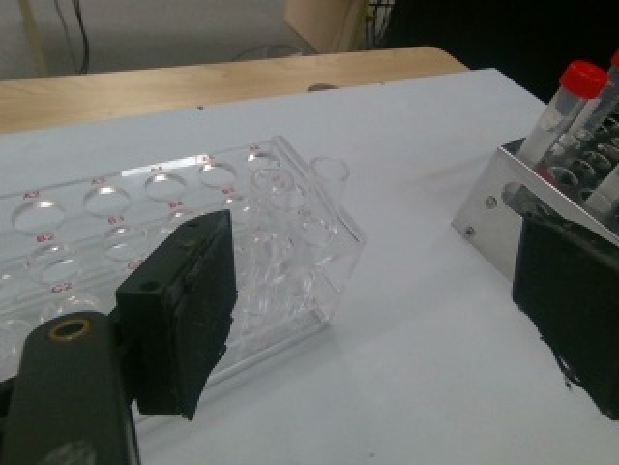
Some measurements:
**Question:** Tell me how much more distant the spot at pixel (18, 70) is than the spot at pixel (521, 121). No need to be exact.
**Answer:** around 104 centimetres

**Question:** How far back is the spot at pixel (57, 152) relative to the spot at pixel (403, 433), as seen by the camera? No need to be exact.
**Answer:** around 9 centimetres

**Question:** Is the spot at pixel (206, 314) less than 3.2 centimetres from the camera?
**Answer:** no

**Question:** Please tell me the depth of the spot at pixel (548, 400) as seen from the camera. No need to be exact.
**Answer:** around 23 centimetres

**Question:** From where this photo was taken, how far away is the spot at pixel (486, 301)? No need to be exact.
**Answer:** around 27 centimetres

